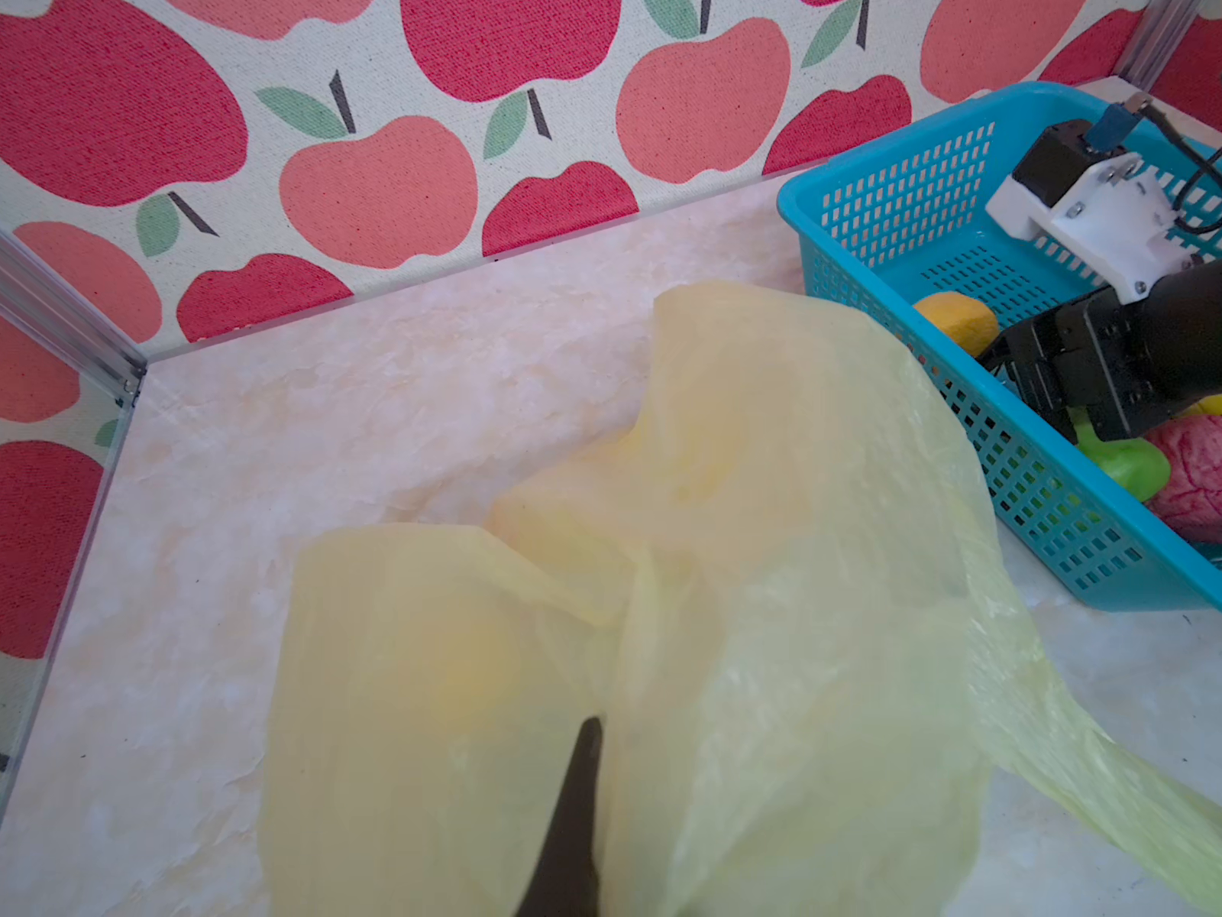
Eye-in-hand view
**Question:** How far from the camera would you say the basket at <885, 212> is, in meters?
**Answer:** 0.432

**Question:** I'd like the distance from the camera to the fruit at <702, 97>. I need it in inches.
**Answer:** 20.8

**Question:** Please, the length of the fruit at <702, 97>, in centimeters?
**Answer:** 18.7

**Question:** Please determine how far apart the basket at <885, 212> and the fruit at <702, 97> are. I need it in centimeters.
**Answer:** 22.5

